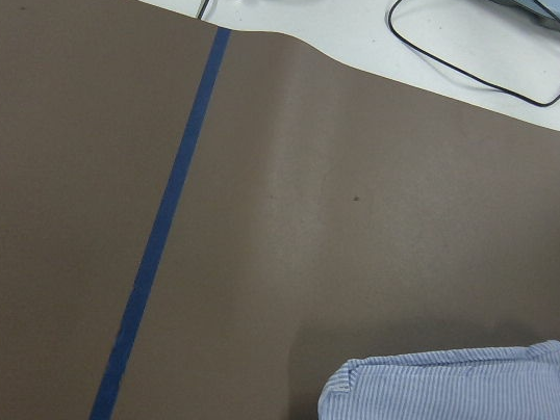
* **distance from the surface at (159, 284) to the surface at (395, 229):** 0.158 meters
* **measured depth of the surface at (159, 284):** 0.280 meters
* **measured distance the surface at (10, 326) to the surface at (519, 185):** 0.354 meters
